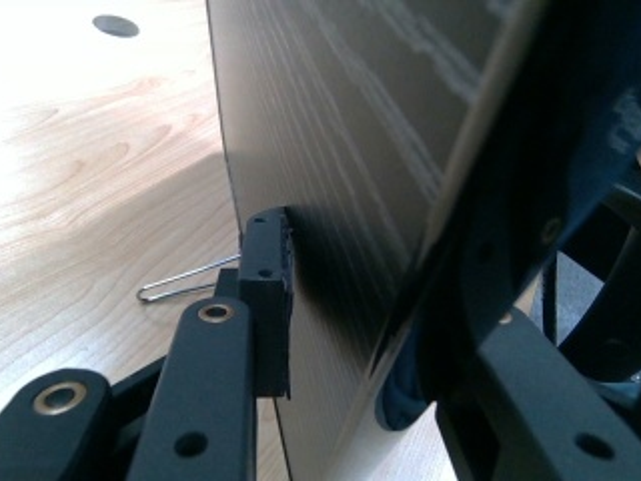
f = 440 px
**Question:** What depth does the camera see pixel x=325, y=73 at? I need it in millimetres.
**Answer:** 77 mm.

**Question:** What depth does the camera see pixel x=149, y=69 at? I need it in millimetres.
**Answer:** 427 mm.

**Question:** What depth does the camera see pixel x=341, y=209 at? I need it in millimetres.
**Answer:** 77 mm.

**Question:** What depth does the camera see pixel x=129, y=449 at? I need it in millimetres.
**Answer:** 60 mm.

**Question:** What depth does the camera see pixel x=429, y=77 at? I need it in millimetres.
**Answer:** 47 mm.

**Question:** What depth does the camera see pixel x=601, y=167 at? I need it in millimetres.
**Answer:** 47 mm.

